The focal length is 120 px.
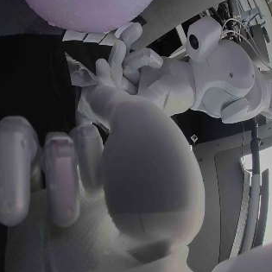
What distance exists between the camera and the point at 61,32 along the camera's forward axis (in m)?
0.22

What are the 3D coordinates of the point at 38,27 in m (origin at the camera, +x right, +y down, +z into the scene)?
(-0.216, -0.205, 0.154)

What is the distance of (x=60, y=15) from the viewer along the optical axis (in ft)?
0.20

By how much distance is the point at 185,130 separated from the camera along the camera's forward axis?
2854mm

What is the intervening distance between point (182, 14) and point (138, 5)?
1.811ft

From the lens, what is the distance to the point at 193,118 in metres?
2.67

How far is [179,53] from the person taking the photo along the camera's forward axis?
145.0 cm

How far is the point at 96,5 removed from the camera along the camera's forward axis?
0.06 meters

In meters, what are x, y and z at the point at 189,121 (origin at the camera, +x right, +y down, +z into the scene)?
(1.320, -0.259, 2.746)

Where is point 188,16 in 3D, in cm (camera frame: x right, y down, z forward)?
(31.3, -47.7, 46.4)

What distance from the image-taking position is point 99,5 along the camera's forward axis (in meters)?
0.07

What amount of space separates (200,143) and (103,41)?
300.9 cm

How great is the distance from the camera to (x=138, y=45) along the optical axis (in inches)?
23.12

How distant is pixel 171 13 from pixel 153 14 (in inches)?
3.97

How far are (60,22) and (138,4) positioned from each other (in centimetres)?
7.6

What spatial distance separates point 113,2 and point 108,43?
1.371 ft

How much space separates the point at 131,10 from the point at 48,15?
7.9 cm

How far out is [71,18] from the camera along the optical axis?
68 mm
